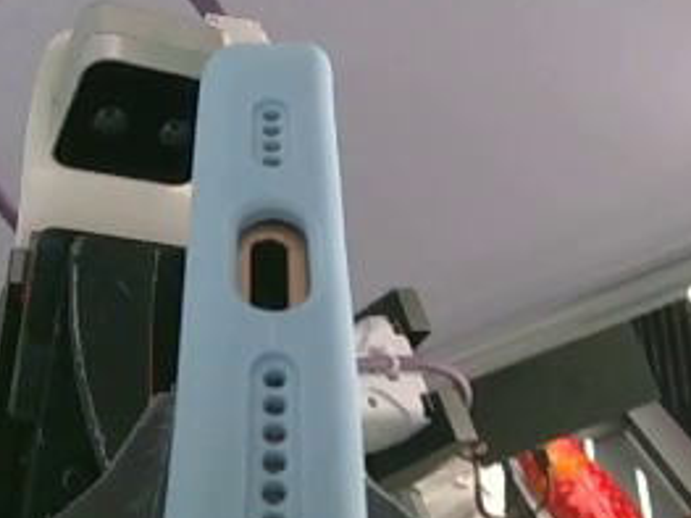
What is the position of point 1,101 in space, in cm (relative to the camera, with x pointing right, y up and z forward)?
(-25.7, 11.8, 74.9)

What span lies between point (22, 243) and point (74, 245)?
0.67 inches

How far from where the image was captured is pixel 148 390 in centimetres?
25.5

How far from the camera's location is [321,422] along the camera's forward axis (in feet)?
0.27

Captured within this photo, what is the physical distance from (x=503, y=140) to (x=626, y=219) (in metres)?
0.16

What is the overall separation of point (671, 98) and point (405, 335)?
0.47 m

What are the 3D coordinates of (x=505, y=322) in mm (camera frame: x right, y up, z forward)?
(150, -60, 990)

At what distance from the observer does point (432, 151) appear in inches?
34.47

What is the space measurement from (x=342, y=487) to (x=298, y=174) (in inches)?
1.59

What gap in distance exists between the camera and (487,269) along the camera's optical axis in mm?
957

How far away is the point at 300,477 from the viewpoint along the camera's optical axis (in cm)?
7.7

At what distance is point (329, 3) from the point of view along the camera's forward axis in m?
0.78

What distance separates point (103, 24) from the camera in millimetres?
263

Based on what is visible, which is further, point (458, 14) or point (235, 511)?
point (458, 14)

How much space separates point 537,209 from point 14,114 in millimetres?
460

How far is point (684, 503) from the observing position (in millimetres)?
5275

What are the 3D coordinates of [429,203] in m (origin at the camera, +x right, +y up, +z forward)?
(0.071, 0.047, 0.902)

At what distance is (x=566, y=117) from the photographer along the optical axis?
2.937 ft

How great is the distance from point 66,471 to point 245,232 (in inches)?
6.25
